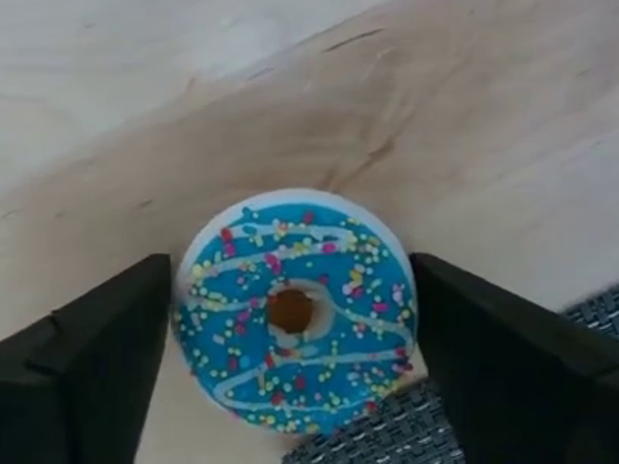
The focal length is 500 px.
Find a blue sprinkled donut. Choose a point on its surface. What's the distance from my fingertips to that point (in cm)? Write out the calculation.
Where the fingertips would meet: at (294, 279), depth ≈ 11.0 cm
Blue sprinkled donut: at (294, 241), depth ≈ 8.7 cm
Forward = object depth - fingertip depth = 8.7 - 11.0 = -2.3 cm
Right of the fingertips ≈ -0.2 cm
Down from the fingertips ≈ -1.0 cm
Distance = sqrt(forward^2 + right^2 + down^2) = sqrt((-2.3)^2 + (-0.2)^2 + (-1.0)^2) = 2.5 cm
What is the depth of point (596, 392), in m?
0.06
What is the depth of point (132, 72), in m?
0.10
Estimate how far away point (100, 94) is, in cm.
10.3
